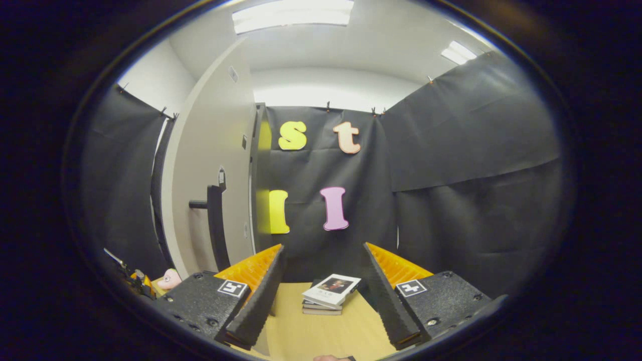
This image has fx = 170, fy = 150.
The depth of pixel column 304, row 197 is forty-three centimetres.
The estimated depth of pixel column 357, row 188 from the camera is forty-five centimetres.
Checking pixel column 295, row 260 against pixel column 371, row 145, the one with less depth is pixel column 295, row 260.
From the viewpoint of this photo, pixel column 291, row 170 is forty-four centimetres away.
The picture puts pixel column 400, row 245 at a depth of forty-three centimetres.
In camera coordinates, pixel column 366, row 167 has a depth of forty-six centimetres.
distance from pixel column 357, row 188 to pixel column 400, row 245 is roughly twenty-five centimetres
The segment joining pixel column 304, row 197 and pixel column 291, row 170 has a length of ten centimetres.
